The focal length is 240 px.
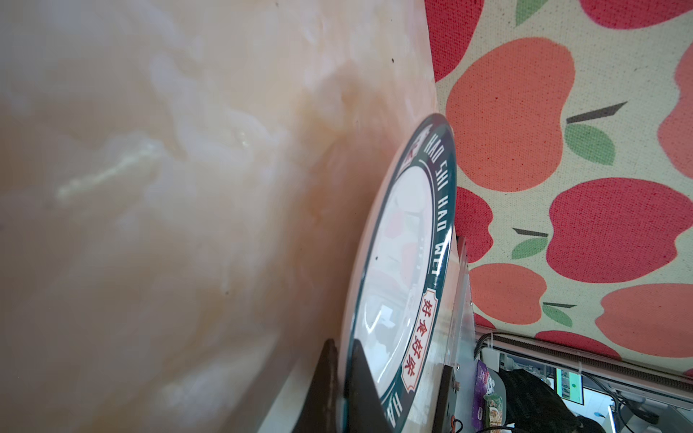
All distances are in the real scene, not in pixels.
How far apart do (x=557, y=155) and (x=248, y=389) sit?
40.3 cm

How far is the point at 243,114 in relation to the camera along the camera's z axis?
0.07 meters

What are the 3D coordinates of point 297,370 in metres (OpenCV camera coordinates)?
(-0.017, 0.058, 0.095)

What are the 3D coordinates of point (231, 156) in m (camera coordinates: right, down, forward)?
(-0.032, -0.015, 0.071)

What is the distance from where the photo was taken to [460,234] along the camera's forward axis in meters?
0.46

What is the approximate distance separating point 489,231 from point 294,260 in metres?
0.43

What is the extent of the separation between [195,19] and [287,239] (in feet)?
0.21

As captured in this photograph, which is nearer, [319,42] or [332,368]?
[332,368]

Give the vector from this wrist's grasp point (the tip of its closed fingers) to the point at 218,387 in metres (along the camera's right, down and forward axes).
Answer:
(-0.034, -0.004, -0.025)

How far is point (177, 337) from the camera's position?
0.06 m

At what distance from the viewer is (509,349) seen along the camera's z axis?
1.790 ft

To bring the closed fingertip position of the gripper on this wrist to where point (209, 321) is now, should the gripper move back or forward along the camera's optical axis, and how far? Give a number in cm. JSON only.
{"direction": "back", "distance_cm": 2.7}

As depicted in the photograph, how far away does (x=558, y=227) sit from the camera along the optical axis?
36.1 centimetres

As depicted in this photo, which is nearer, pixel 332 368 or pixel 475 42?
pixel 332 368

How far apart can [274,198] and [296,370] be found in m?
0.06

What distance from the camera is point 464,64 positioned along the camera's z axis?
0.30m

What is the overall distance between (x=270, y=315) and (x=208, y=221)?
3.8 centimetres

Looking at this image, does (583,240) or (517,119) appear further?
(583,240)

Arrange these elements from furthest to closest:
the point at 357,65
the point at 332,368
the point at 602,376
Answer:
1. the point at 602,376
2. the point at 357,65
3. the point at 332,368

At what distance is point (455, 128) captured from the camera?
1.144 feet

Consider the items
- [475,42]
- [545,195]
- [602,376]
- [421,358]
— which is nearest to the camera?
[421,358]

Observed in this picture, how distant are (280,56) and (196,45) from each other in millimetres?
30

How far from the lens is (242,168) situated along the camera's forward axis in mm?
74

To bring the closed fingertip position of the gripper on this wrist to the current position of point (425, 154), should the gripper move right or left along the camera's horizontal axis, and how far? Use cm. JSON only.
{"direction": "right", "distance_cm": 5.3}

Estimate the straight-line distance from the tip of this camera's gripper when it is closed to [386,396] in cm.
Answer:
8.3

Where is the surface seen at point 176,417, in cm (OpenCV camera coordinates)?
(-4.1, 4.8, 6.0)

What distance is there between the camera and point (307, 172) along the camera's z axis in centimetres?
9.7
